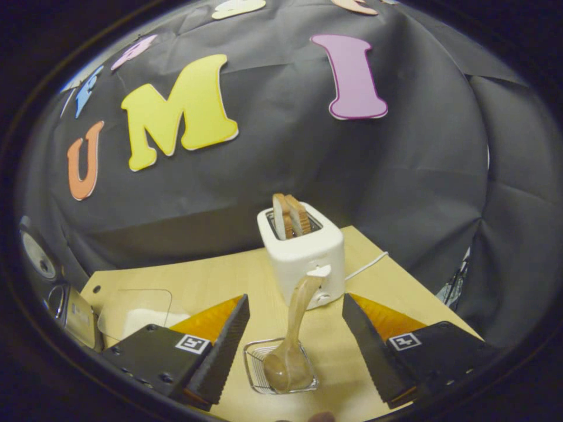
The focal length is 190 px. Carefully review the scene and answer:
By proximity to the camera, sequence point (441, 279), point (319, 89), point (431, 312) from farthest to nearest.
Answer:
point (441, 279) → point (319, 89) → point (431, 312)

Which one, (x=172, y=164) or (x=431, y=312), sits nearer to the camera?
(x=431, y=312)

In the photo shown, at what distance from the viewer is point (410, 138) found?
402 mm

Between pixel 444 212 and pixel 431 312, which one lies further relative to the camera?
pixel 444 212

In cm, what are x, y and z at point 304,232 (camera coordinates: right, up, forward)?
(4.1, -4.3, 33.8)

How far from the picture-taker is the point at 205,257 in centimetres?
57.5

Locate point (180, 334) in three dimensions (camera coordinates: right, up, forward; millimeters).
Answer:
(-51, -66, 65)

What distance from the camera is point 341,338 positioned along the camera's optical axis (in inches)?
9.11

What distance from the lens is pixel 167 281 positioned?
0.46 meters

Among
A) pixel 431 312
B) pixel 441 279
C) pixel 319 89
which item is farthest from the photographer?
pixel 441 279

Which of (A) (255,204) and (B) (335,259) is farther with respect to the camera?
(A) (255,204)

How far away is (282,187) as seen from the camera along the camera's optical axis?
457 mm

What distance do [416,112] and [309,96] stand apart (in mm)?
295

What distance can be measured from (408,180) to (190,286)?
68.2cm

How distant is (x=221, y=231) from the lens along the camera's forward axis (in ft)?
1.71

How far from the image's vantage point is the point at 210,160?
1.390 feet

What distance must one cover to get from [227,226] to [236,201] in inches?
3.66

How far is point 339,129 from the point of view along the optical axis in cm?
39.6

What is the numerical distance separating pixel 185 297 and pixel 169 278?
0.432 feet

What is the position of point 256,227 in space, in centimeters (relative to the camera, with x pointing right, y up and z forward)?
(-6.8, -5.1, 52.8)

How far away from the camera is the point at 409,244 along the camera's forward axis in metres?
0.50

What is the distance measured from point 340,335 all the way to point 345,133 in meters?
0.47

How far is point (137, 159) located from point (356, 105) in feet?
1.93
